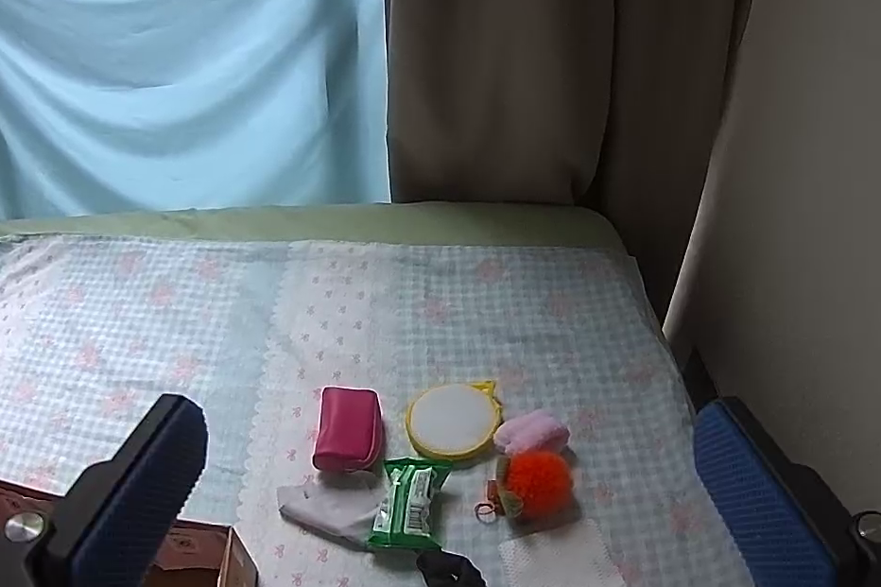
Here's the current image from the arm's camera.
Question: Sweeping your gaze from the left side of the picture, which of the fluffy orange ball or the pink pouch would you notice earlier?
Answer: the pink pouch

Question: With a barrier placed midway between the pink pouch and the fluffy orange ball, which side of it in the image, right or left, would the arm reach to grab the pink pouch?
Answer: left

